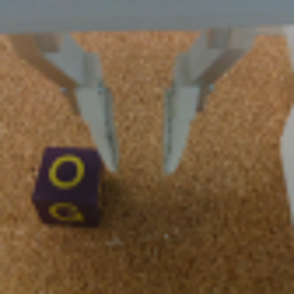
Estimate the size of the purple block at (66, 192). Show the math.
Actual size ≈ 4.4 cm
Edge pixels: (65, 221), (70, 147)
Size in pixels = √((70 - 65)² + (221 - 147)²) = 74 px
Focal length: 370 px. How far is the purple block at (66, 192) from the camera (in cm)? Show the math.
Depth = focal length · actual size / size in pixels = 370 · 4.4 / 74 = 22.0 cm
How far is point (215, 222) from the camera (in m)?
0.24
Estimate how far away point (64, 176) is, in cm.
21.6
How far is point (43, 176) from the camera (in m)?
0.21
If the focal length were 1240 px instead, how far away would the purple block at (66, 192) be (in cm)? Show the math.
Depth = focal length · actual size / size in pixels = 1240 · 4.4 / 74 = 73.7 cm
